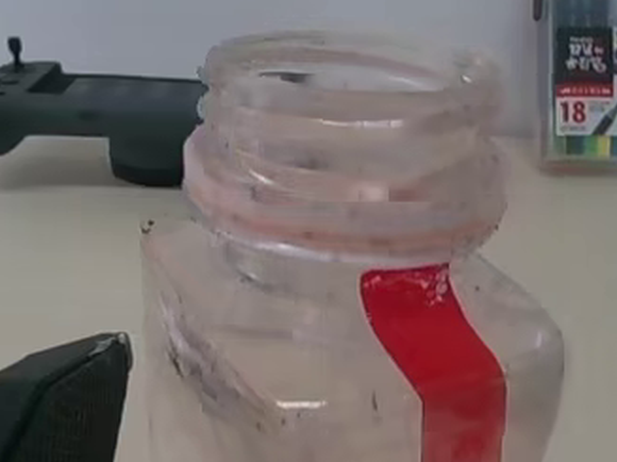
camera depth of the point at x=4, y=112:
0.428 metres
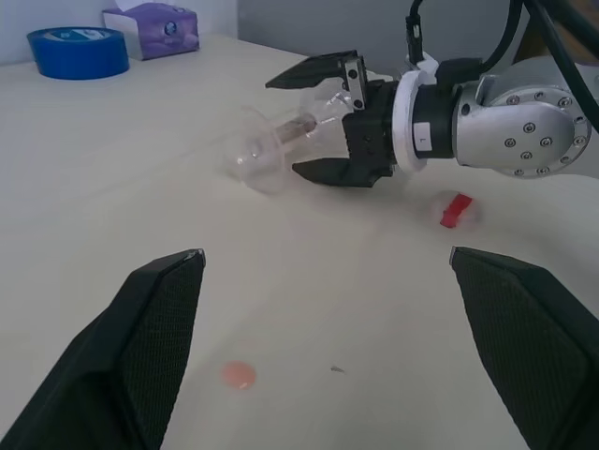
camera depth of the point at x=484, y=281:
0.086 metres
